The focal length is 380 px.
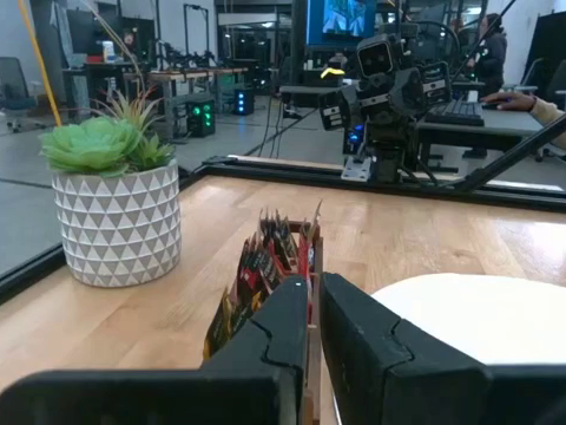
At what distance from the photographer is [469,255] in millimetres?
501

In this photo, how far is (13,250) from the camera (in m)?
2.071

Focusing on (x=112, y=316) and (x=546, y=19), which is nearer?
(x=112, y=316)

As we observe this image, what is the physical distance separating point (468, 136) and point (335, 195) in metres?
0.568

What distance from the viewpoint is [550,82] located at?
12.941 ft

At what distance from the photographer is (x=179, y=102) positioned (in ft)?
14.660

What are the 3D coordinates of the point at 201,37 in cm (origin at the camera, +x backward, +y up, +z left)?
(-465.7, 214.5, 100.5)

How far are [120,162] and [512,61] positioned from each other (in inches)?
198.40

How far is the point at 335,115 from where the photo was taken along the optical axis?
0.580m

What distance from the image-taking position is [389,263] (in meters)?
0.474

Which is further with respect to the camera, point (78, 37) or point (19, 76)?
point (19, 76)

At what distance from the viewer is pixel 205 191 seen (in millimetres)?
694

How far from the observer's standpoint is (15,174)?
10.831 ft

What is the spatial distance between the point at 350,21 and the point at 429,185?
0.725 m

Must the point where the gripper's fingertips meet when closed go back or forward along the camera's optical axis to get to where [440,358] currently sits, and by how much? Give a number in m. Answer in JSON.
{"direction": "back", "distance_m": 0.050}

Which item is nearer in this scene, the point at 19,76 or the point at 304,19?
the point at 304,19

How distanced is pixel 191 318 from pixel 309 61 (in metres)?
1.063

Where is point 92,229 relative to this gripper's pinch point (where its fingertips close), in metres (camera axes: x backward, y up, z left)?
(-0.262, 0.003, 0.196)

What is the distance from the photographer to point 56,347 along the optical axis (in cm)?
31.6

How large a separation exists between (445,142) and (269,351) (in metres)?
1.126

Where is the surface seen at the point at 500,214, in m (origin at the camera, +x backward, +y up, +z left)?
(-0.640, -0.003, -0.361)

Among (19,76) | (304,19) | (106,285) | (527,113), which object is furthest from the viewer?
(19,76)

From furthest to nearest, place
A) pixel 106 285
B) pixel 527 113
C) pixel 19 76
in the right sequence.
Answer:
1. pixel 19 76
2. pixel 527 113
3. pixel 106 285

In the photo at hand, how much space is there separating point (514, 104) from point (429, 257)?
109.2 cm

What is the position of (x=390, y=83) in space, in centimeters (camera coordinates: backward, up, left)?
(-55.1, 18.5, -15.4)

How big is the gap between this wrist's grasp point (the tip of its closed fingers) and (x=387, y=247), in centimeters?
42.7

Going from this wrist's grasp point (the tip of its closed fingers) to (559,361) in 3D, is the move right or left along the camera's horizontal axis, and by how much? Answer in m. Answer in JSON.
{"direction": "right", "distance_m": 0.225}
